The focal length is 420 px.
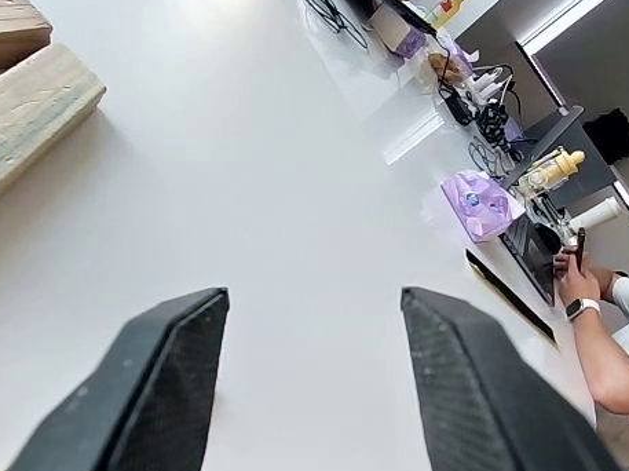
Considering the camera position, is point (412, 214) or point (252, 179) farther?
point (412, 214)

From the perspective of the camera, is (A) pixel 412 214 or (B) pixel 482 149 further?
(B) pixel 482 149

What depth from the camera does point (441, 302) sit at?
8.5cm

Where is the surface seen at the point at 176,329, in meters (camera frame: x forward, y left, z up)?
(0.074, 0.024, -0.017)

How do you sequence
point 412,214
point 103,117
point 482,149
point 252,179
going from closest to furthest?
1. point 103,117
2. point 252,179
3. point 412,214
4. point 482,149

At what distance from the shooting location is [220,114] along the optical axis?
1.212ft

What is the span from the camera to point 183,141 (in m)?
0.317

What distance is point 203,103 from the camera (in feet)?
1.183

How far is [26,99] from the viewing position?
21.4 centimetres

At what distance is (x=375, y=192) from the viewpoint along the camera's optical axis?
50.8 centimetres

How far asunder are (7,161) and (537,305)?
2.585ft

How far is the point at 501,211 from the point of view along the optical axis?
669mm

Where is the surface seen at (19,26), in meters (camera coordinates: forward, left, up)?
(0.235, 0.154, 0.109)

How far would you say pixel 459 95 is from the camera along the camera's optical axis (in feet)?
3.645

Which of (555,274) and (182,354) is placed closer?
(182,354)

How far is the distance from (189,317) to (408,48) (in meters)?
1.021

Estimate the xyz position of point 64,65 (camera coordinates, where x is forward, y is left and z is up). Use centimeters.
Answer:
(24.2, 13.6, 9.2)

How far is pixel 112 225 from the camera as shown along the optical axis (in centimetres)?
23.4

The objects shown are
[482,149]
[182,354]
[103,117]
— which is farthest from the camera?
[482,149]

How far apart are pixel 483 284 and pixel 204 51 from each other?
0.468m

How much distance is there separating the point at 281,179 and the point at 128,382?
32.5cm

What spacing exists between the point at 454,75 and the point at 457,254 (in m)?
0.822

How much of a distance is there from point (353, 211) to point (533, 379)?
38.3 cm
